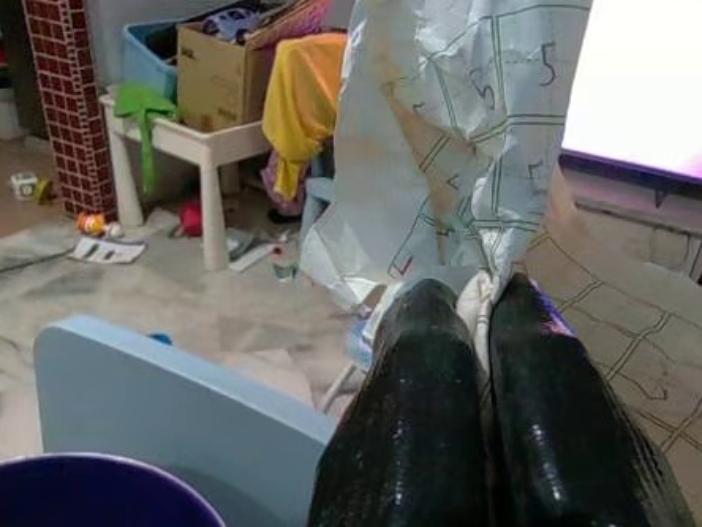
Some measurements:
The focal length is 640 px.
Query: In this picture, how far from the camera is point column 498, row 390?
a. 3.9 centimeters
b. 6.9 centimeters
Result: b. 6.9 centimeters
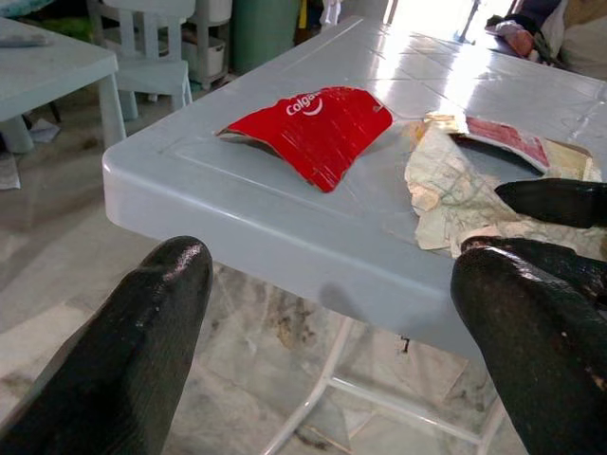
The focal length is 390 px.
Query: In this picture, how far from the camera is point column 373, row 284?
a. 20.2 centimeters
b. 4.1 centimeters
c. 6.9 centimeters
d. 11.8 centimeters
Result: a. 20.2 centimeters
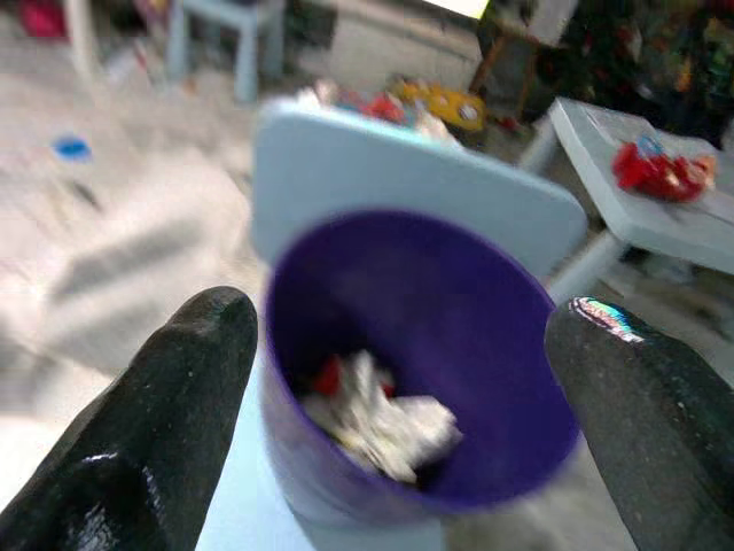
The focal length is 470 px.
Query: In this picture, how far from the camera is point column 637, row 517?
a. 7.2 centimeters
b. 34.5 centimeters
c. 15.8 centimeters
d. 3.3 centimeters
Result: a. 7.2 centimeters
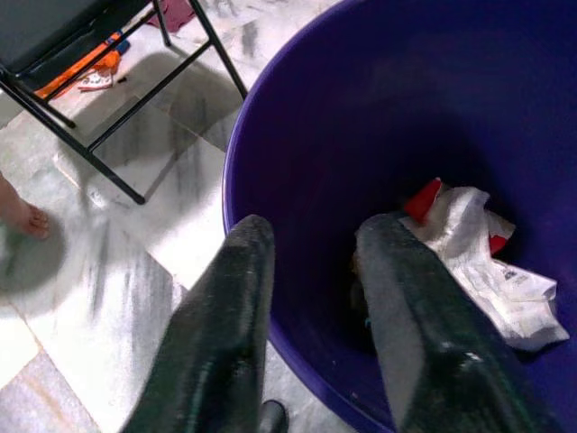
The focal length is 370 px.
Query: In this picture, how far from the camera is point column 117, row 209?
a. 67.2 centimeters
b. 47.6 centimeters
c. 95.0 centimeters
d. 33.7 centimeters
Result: c. 95.0 centimeters
